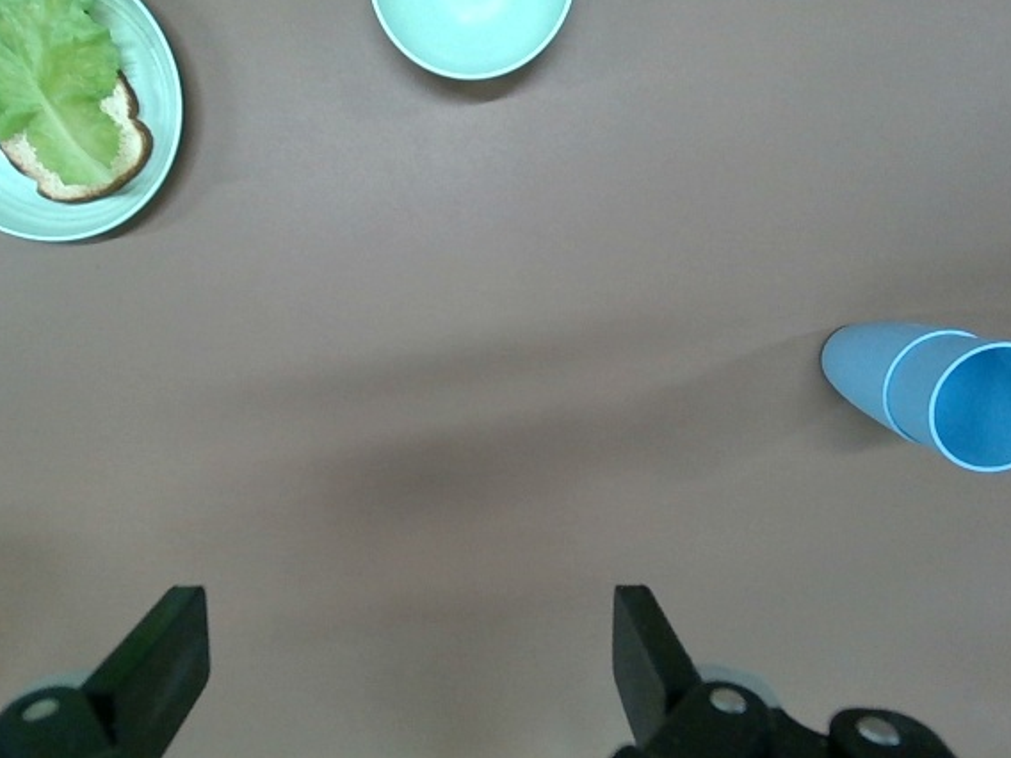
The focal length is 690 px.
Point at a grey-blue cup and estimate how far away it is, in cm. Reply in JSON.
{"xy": [938, 385], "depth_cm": 40.2}
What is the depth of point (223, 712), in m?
0.59
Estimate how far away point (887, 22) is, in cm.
49.3
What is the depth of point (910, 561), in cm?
57.4
